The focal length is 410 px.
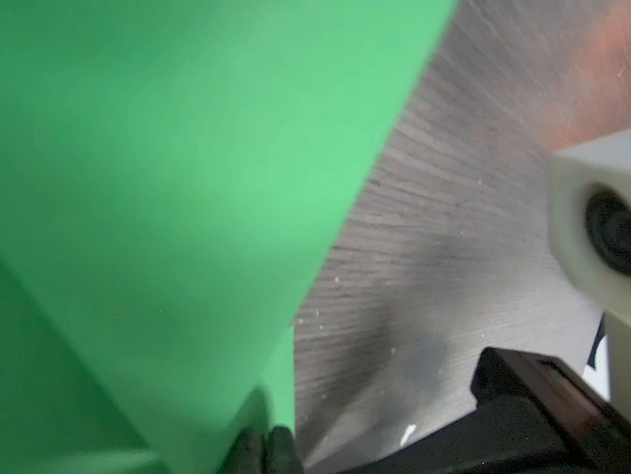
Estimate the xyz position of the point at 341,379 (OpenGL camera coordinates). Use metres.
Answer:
(0.007, -0.039, -0.124)

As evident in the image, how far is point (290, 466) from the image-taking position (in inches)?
3.12

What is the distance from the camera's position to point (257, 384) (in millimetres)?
94

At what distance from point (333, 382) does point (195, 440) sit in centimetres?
4.8

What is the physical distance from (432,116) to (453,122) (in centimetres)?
1.4

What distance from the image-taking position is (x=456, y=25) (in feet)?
0.391

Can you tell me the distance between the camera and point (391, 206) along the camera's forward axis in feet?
0.393

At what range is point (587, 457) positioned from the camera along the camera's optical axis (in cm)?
10.7

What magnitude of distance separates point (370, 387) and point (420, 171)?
67mm

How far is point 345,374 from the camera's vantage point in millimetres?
125

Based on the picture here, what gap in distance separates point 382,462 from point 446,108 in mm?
94

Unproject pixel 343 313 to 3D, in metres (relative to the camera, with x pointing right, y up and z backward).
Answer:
(0.007, -0.019, -0.116)

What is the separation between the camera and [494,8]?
0.134 m

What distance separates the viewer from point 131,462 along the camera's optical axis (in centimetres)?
7.2

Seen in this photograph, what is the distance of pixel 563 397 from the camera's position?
126 mm

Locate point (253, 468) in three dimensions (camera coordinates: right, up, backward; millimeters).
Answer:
(-12, -41, -78)

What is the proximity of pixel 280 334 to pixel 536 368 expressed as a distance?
3.37 inches

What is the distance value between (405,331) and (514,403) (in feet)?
0.123
